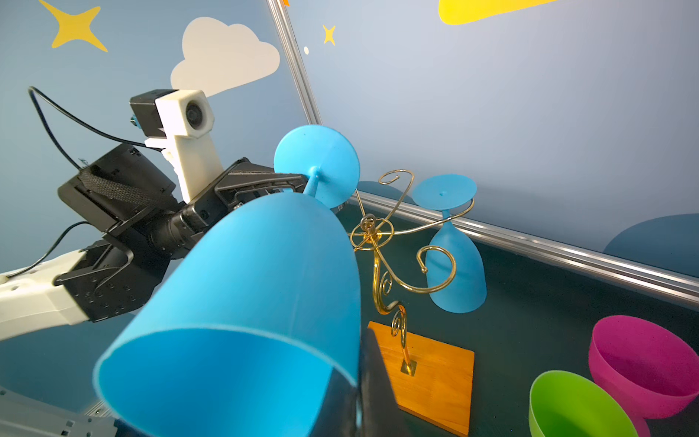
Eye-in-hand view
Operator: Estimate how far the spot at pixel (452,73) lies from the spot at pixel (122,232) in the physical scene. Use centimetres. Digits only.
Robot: 58.1
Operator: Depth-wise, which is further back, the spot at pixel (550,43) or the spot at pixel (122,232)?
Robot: spot at pixel (550,43)
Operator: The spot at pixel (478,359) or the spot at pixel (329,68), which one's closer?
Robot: spot at pixel (478,359)
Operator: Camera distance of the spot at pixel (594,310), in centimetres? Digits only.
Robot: 47.4
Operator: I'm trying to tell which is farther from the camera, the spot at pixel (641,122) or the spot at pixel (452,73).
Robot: spot at pixel (452,73)
